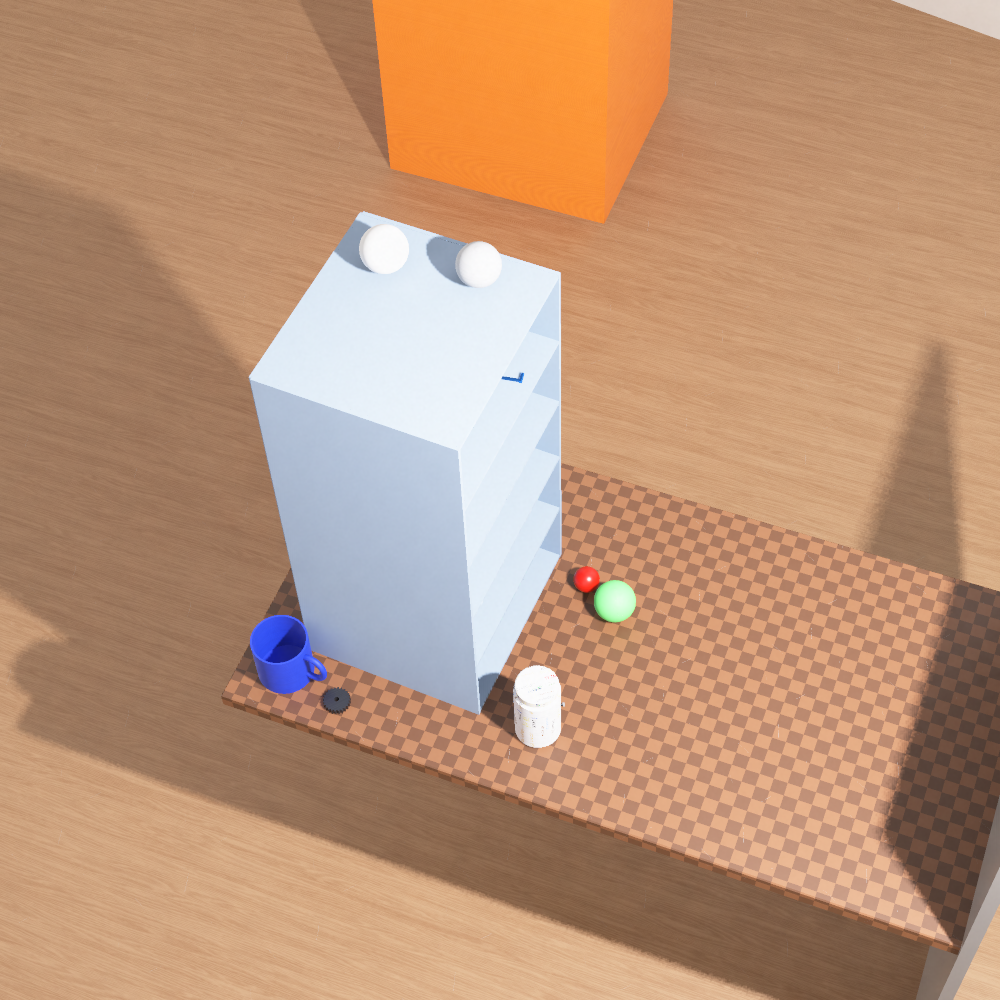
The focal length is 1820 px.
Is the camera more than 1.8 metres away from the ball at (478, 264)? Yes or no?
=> yes
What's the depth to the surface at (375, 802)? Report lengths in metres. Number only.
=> 3.55
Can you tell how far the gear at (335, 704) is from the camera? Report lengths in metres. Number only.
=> 2.84
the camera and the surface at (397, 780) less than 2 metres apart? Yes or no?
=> no
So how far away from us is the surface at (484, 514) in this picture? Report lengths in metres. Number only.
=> 2.55
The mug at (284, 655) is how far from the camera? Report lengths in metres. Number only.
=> 2.90
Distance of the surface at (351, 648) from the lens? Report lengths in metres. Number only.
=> 2.84
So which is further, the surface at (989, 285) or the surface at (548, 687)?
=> surface at (989, 285)
